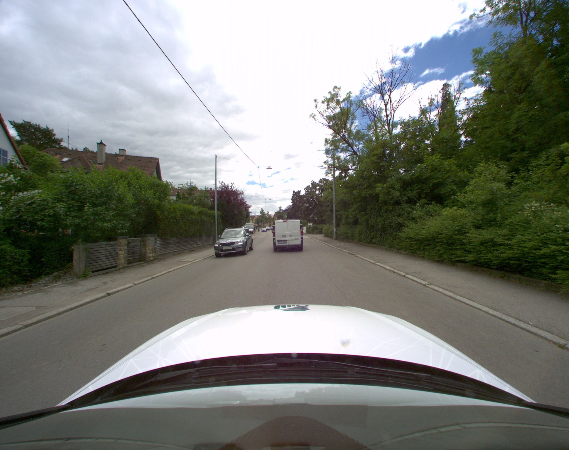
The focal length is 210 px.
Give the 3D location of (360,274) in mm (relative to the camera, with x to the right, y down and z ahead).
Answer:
(2193, 1540, 6517)

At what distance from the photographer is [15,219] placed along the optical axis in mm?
6236

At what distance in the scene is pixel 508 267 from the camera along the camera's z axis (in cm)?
565

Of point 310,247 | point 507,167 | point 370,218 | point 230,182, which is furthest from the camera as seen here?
point 230,182

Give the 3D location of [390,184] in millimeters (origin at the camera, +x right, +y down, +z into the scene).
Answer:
(5546, -2125, 11551)

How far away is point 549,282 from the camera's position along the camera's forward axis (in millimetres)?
4541

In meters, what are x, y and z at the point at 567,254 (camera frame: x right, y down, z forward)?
(5.24, 0.57, 4.00)

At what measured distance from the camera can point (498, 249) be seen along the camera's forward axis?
5.30 meters

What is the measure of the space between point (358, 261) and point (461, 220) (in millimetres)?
3803

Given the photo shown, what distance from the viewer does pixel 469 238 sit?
6.32 m

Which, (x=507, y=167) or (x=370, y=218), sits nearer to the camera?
(x=507, y=167)

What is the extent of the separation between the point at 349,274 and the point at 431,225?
4.21 metres

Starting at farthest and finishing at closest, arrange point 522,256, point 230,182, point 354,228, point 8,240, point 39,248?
1. point 230,182
2. point 354,228
3. point 39,248
4. point 8,240
5. point 522,256

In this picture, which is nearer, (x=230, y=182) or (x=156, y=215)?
(x=156, y=215)

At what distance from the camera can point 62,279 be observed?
633 centimetres

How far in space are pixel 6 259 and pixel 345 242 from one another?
17464mm

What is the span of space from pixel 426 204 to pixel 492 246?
6337 mm

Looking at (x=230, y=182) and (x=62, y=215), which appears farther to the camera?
(x=230, y=182)

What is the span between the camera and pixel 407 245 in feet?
32.1

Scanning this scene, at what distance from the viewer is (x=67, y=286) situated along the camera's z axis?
18.9ft

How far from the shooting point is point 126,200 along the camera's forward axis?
328 inches

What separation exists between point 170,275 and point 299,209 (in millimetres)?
68685

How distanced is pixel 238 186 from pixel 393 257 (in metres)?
19.5
